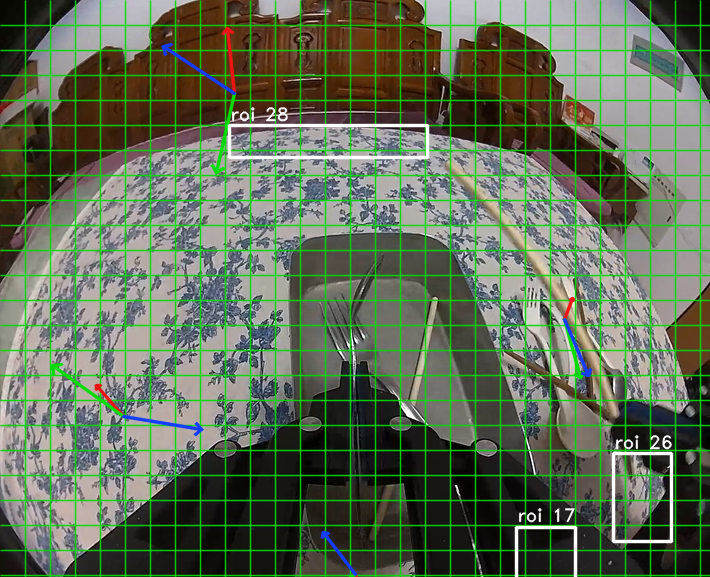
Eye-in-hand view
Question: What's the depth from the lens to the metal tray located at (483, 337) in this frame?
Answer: The metal tray located at (483, 337) sits about 6.5 in away.

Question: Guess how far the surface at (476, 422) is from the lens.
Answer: About 6.8 in.

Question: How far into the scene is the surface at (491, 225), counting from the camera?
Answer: Approximately 12.7 in.

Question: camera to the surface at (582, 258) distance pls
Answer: Close to 12.4 in.

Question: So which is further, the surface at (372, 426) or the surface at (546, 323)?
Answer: The surface at (546, 323), by depth.

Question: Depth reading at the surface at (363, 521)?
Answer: Looks like 5.1 in.

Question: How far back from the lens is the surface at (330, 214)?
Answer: Maybe 11.9 in.

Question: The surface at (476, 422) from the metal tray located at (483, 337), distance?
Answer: Approximately 2.5 in.

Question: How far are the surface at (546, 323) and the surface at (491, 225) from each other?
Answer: Best guess: 6.1 in.

